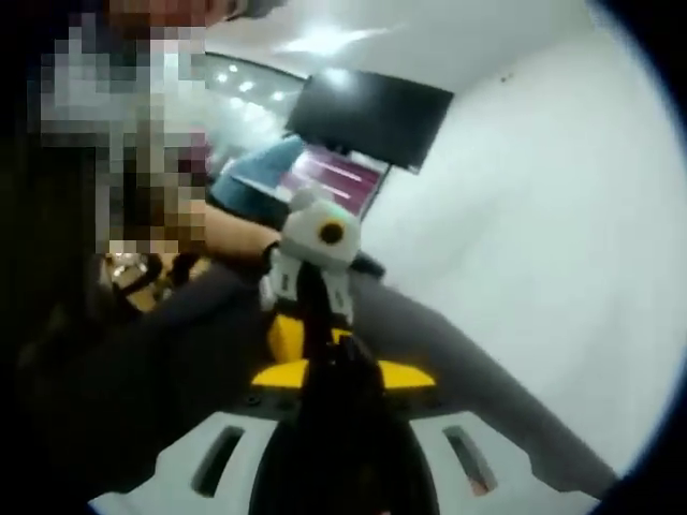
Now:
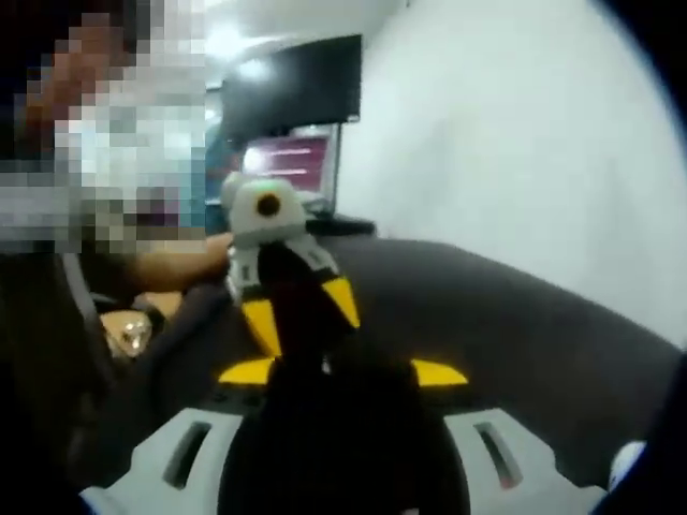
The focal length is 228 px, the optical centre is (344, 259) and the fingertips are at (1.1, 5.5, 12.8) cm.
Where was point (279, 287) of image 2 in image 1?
[308, 310]
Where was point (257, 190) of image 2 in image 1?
[330, 213]
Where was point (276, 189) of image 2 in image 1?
[346, 222]
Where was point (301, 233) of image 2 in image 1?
[342, 270]
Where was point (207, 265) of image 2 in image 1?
[242, 252]
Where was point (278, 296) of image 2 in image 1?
[305, 319]
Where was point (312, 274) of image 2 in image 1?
[330, 313]
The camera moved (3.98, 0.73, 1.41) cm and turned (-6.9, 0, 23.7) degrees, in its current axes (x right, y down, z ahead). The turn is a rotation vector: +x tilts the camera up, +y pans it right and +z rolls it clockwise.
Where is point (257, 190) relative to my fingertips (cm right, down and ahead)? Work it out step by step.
In image 1: (330, 213)
Lens distortion: too large to triangulate
Depth by eye ≈ 19.4 cm
Right of the camera ≈ -8.1 cm
Down from the camera ≈ -6.5 cm
From the fingertips = (right, down, depth) - fingertips = (-8.1, -6.5, 19.4) - (1.1, 5.5, 12.8) = (-9.2, -12.0, 6.6) cm
Would closing now pinch that exact spot? no
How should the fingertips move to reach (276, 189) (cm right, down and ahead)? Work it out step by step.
In image 1: (346, 222)
Lens distortion: too large to triangulate
Depth by eye ≈ 20.1 cm
Right of the camera ≈ -6.4 cm
Down from the camera ≈ -6.7 cm
From the fingertips = (right, down, depth) - fingertips = (-6.4, -6.7, 20.1) - (1.1, 5.5, 12.8) = (-7.5, -12.2, 7.3) cm
Would closing now pinch that exact spot? no
